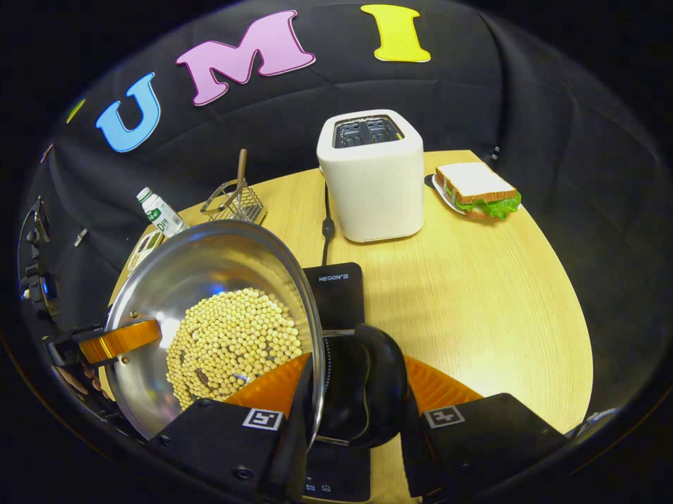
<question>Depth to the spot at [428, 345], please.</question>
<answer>22.1 centimeters</answer>
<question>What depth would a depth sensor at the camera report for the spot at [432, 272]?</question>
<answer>28.3 centimeters</answer>
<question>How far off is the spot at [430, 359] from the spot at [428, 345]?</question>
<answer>2.0 centimeters</answer>
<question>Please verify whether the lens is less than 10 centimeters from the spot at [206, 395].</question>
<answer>no</answer>
